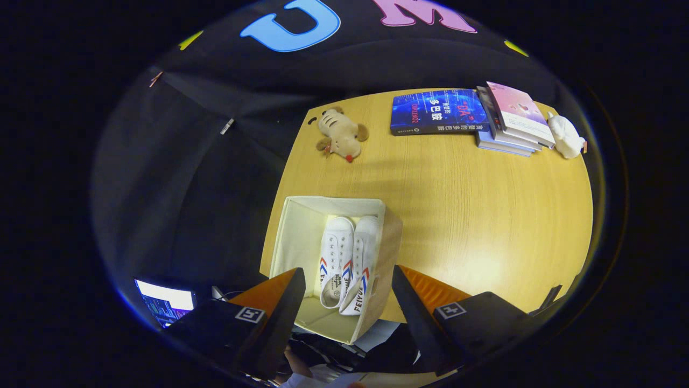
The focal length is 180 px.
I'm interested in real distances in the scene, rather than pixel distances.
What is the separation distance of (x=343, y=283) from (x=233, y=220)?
803 millimetres

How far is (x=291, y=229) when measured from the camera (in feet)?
1.159

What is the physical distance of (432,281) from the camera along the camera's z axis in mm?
110

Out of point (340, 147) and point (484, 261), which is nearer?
point (484, 261)

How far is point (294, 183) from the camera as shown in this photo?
2.011ft

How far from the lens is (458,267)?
300mm

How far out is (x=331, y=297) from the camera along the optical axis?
1.249ft

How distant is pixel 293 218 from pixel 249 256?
0.811 metres

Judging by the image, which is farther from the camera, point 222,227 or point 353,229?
point 222,227

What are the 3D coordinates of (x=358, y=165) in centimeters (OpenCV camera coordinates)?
(2.6, -11.9, 50.7)

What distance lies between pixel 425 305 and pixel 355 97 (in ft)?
2.671

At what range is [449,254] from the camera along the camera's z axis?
321mm

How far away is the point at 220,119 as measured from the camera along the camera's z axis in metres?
0.717

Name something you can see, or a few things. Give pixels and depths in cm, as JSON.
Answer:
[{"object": "wooden table", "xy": [473, 215], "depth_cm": 31.8}, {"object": "open storage box", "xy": [301, 237], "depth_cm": 37.9}]

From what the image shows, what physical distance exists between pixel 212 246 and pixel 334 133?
35.75 inches

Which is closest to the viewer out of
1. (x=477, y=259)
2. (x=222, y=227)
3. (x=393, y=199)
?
(x=477, y=259)

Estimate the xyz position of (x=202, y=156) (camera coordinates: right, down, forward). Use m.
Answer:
(-0.792, -0.275, 0.675)

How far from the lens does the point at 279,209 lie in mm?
602
